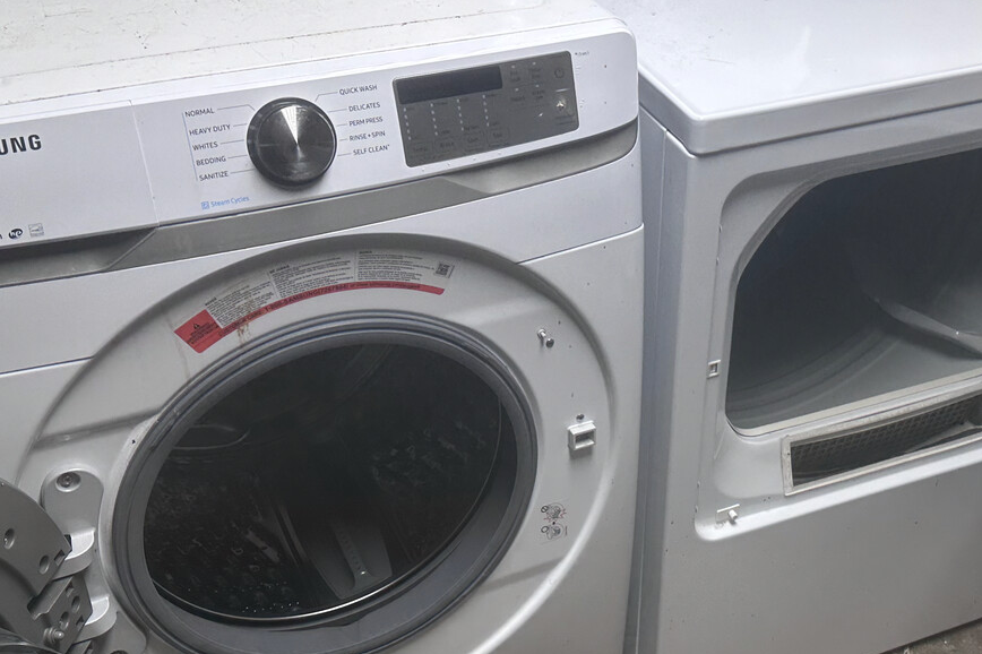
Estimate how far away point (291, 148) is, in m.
1.050
